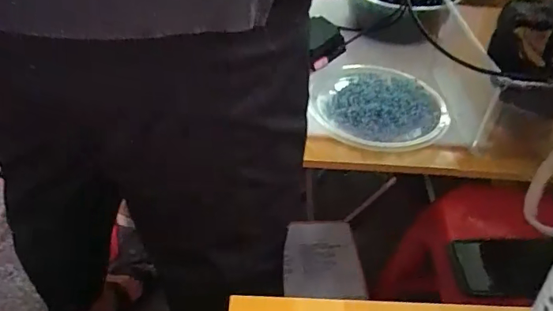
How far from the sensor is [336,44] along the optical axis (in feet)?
2.808

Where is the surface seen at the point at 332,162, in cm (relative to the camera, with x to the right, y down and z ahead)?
(8.2, 1.0, 69.6)

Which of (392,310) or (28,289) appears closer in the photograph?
(392,310)

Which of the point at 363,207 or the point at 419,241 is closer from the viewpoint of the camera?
the point at 419,241

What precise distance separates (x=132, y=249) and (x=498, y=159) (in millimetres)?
819

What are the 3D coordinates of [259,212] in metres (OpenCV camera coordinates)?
(-0.017, 0.057, 0.467)

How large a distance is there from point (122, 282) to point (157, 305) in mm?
112

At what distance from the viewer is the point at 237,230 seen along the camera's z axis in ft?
1.562

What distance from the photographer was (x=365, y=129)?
0.724 metres

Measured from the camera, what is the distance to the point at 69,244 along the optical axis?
24.62 inches

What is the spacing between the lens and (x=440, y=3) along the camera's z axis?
0.902 meters

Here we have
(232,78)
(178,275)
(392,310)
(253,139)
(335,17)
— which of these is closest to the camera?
(232,78)

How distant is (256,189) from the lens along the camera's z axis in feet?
1.435

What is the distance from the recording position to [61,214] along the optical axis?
581 millimetres

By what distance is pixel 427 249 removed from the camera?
0.720 meters

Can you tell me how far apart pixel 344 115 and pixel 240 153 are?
0.376 m

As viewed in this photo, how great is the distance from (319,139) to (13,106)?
428 mm

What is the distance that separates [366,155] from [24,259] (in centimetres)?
54.3

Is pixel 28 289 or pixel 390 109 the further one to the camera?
pixel 28 289

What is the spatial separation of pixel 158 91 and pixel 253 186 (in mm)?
169

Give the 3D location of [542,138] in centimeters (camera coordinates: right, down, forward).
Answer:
(43.2, -2.8, 76.8)

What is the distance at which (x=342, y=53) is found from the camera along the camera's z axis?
86.4 centimetres

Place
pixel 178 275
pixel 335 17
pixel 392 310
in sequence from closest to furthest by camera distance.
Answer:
1. pixel 392 310
2. pixel 178 275
3. pixel 335 17
